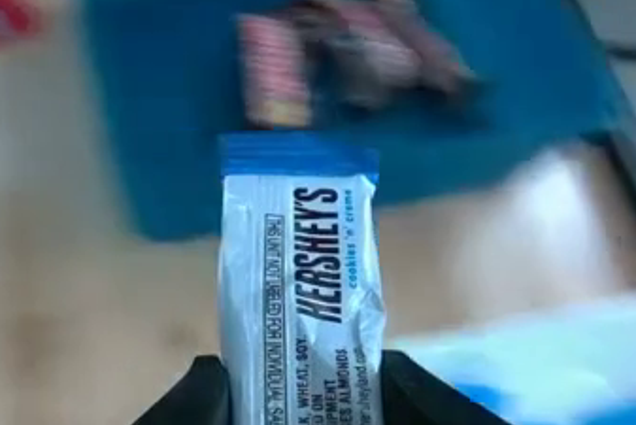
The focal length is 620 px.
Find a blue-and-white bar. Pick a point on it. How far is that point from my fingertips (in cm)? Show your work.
Where the fingertips would meet: pixel (316, 391), depth ≈ 10.9 cm
Blue-and-white bar: pixel (299, 374), depth ≈ 9.5 cm
Forward = object depth − fingertip depth = 9.5 − 10.9 = -1.4 cm
Right of the fingertips ≈ -0.4 cm
Down from the fingertips ≈ -0.5 cm
Distance = √(forward² + right² + down²) = √((-1.4)² + (-0.4)² + (-0.5)²) = 1.5 cm
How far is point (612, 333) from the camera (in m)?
0.262
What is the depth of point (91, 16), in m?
0.348
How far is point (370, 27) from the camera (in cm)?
34.1
